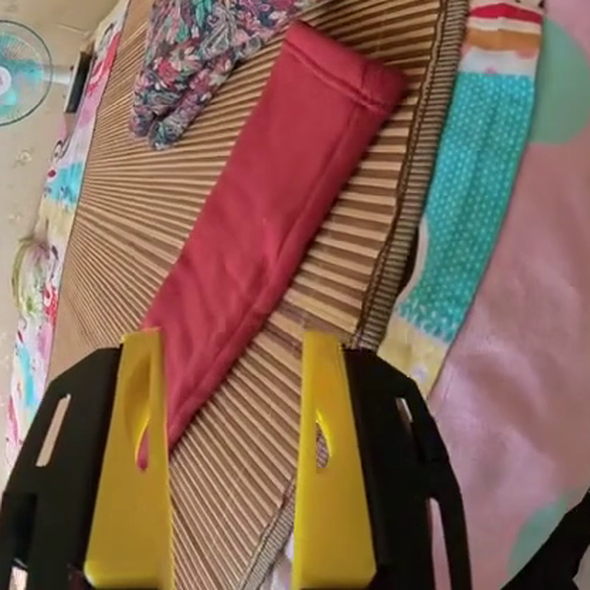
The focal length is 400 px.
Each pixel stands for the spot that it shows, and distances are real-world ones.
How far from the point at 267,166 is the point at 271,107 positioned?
0.126 feet

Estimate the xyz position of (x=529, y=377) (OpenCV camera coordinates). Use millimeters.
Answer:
(88, 28, 135)

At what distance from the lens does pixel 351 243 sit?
0.635ft

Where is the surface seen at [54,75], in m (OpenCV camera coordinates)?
(-0.786, -0.787, 1.121)

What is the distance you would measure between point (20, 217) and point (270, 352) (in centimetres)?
155.7

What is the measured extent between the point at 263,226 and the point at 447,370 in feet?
0.44

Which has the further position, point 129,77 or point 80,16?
point 80,16

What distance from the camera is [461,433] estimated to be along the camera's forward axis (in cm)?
15.1

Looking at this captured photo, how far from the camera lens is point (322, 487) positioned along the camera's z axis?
7.2 centimetres

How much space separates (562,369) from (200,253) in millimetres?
236

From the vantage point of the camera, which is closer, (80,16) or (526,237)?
(526,237)

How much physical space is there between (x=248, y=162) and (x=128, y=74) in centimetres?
54.1

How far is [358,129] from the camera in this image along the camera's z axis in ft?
0.61

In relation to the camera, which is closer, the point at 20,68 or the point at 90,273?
the point at 90,273

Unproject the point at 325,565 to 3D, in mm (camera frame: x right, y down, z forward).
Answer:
(7, 45, 58)

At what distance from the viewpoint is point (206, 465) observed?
0.25 metres

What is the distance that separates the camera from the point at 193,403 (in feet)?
0.87

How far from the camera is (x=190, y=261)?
0.30 meters

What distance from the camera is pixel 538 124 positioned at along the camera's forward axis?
0.13 metres

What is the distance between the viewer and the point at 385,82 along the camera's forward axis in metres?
0.17

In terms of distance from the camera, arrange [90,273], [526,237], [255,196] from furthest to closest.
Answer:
[90,273], [255,196], [526,237]

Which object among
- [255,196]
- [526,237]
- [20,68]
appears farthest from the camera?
[20,68]

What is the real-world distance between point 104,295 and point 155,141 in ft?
0.74
